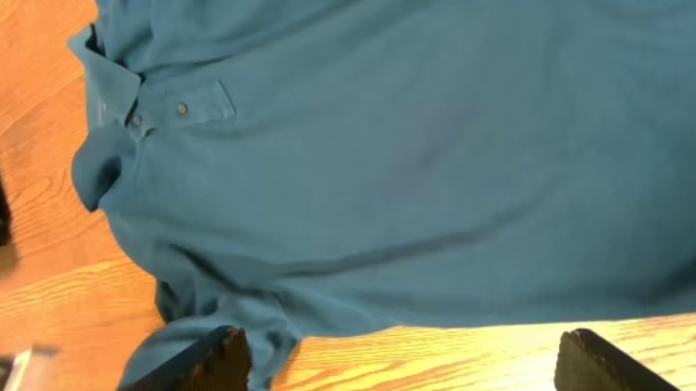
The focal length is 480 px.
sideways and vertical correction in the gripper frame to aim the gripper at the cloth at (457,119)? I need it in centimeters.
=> Move 3.9 centimeters right and 4.0 centimeters down.
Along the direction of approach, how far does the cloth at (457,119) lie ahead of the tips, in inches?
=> Something like 10.8 inches.
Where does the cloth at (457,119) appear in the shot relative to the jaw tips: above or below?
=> In the shot, the cloth at (457,119) is above the jaw tips.
